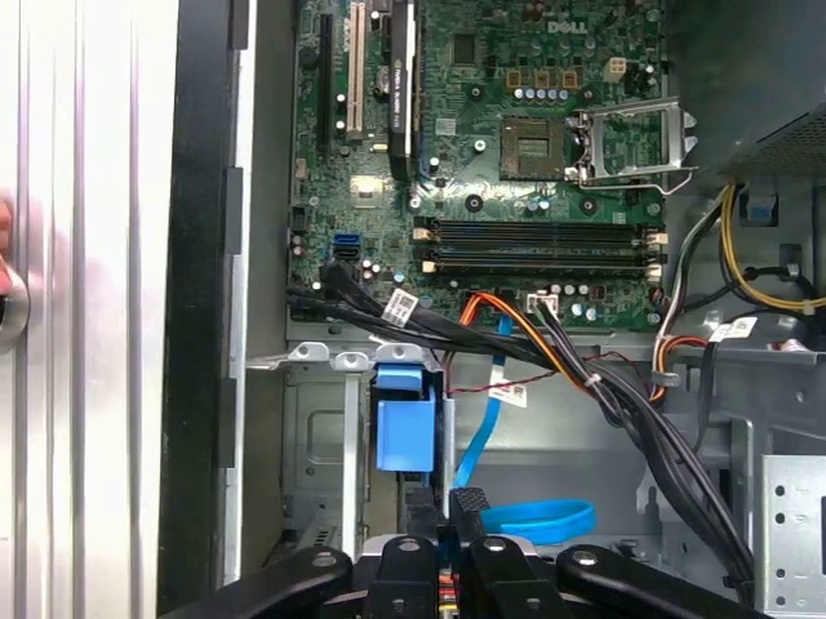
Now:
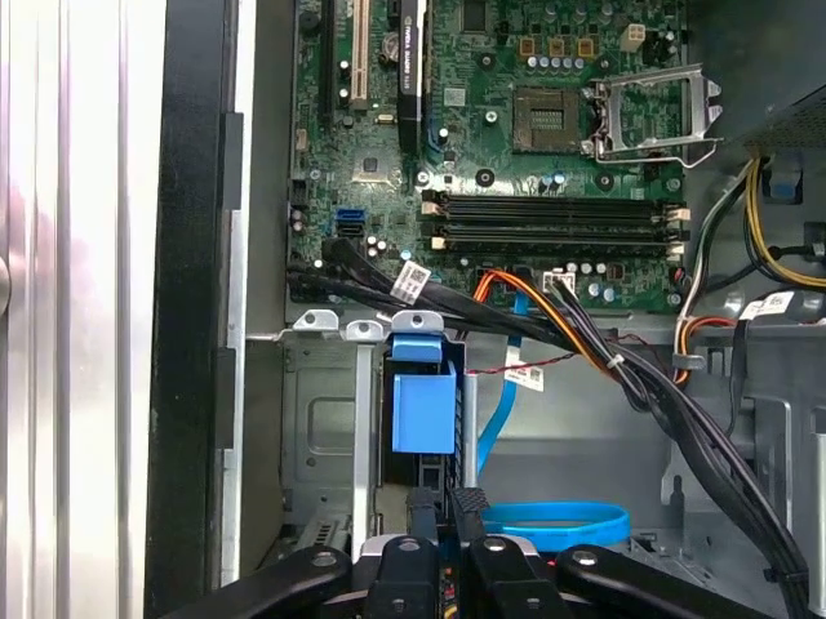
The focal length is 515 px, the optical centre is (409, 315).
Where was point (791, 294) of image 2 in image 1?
[755, 319]
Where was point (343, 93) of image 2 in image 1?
[340, 124]
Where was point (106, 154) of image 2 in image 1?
[118, 180]
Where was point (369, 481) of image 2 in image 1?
[357, 496]
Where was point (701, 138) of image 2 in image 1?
[678, 167]
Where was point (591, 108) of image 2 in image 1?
[575, 137]
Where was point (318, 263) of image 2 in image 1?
[316, 285]
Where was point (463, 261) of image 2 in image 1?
[453, 282]
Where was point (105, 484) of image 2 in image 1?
[117, 490]
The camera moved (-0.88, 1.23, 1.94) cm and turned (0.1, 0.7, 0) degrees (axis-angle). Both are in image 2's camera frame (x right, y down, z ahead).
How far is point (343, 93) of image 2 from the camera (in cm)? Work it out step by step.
Same point in image 1: (340, 124)
Lens distortion: small
Corrected for the turn = (340, 124) rotated by (-0.1, -0.7, 0) degrees = (334, 125)
Shift in y = 125 - 93 = 32 px
Pixels from centre = 125 - 315 = -190 px
Depth = (focal length * move down - pixels from centre * move ahead) / shift = (515 * 1.23 - (-190) * 1.94) / 32 = (633.45 - (-368.6)) / 32 = 1002.05 / 32 = 31.3 cm
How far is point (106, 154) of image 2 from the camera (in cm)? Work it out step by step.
Same point in image 1: (118, 180)
Lens distortion: small
Corrected for the turn = (118, 180) rotated by (-0.1, -0.7, 0) degrees = (110, 180)
Shift in y = 180 - 154 = 26 px
Pixels from centre = 180 - 315 = -135 px
Depth = (focal length * move down - pixels from centre * move ahead) / shift = (515 * 1.23 - (-135) * 1.94) / 26 = (633.45 - (-261.9)) / 26 = 895.35 / 26 = 34.4 cm
